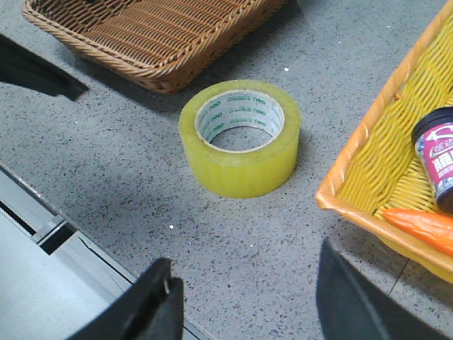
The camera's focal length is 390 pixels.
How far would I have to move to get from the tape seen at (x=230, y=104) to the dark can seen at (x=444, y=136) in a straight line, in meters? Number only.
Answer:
0.194
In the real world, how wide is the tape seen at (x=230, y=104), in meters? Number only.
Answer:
0.103
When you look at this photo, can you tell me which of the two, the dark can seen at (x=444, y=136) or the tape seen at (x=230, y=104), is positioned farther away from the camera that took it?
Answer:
tape
